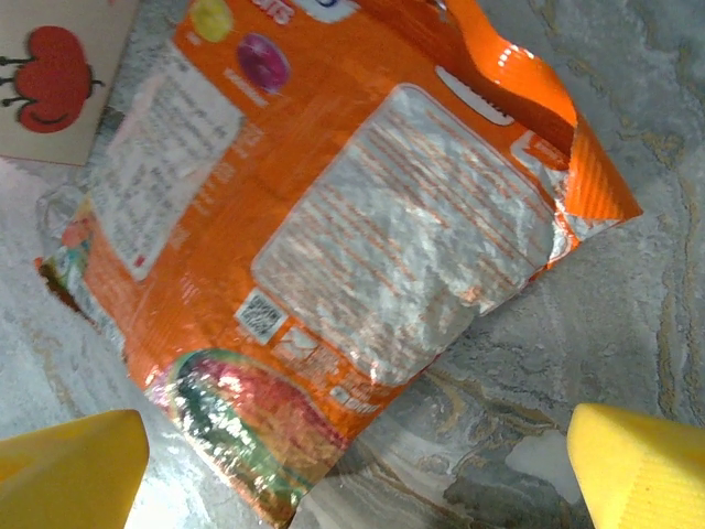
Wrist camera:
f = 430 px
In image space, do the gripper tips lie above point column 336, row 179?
No.
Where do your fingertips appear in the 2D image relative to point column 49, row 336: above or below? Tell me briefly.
The fingertips appear below point column 49, row 336 in the 2D image.
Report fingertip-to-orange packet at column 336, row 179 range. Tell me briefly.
Estimated at 5.7 cm.
